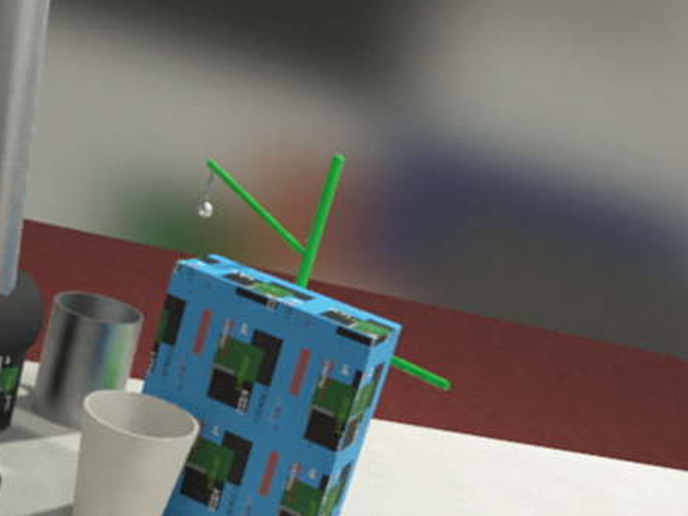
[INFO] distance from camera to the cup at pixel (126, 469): 75.7 centimeters
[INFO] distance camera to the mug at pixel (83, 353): 97.2 centimeters
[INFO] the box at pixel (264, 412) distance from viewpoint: 80.7 centimeters
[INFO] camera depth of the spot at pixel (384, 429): 125.6 centimeters
